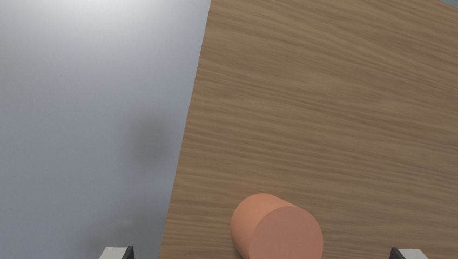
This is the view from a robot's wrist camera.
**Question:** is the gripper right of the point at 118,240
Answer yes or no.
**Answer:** yes

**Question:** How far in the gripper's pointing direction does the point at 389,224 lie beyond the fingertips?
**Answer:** 37mm

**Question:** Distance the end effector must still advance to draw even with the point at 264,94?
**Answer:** 42mm

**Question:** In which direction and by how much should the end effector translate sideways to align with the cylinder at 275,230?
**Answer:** 4mm right

